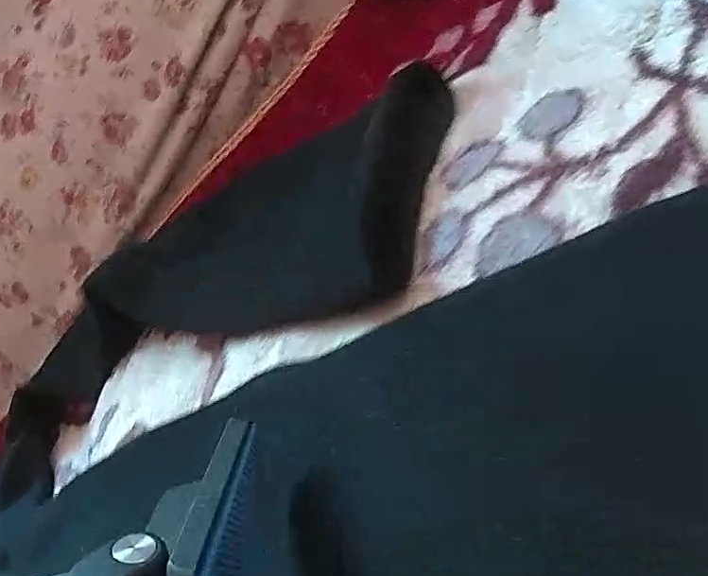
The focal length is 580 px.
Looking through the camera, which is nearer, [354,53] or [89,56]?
[354,53]

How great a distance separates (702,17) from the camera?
5.62 inches

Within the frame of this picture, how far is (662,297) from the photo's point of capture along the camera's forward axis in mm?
112

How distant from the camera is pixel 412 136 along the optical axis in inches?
8.31

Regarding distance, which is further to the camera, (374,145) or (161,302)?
(161,302)

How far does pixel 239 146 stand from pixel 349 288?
22.5cm

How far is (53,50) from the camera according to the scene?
15.35 inches

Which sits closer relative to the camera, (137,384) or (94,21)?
(137,384)

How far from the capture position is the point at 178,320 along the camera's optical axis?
256mm

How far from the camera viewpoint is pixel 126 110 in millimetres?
383

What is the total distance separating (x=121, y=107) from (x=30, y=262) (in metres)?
0.175

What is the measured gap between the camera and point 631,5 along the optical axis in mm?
170

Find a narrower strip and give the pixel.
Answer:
(311, 225)

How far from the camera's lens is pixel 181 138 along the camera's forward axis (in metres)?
0.381

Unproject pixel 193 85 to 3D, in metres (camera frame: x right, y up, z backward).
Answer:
(-0.107, 0.135, -0.365)

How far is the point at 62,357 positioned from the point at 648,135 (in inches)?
14.28

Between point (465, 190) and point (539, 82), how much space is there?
0.172 ft

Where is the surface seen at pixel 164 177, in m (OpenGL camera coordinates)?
(-0.134, 0.079, -0.396)
